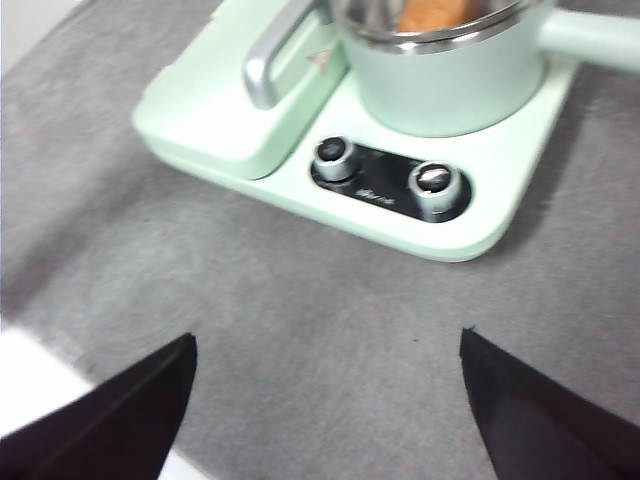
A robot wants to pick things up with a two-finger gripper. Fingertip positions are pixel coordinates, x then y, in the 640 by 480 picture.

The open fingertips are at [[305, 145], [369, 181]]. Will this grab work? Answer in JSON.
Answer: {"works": true}

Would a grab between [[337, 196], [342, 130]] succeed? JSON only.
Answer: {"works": false, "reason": "blocked"}

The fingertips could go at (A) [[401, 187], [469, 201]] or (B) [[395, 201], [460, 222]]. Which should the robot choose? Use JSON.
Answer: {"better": "A", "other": "slips"}

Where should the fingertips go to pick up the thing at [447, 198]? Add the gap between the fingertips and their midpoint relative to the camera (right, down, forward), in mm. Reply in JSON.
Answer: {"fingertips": [[396, 197], [475, 184]], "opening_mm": 55, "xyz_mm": [77, -34, 322]}

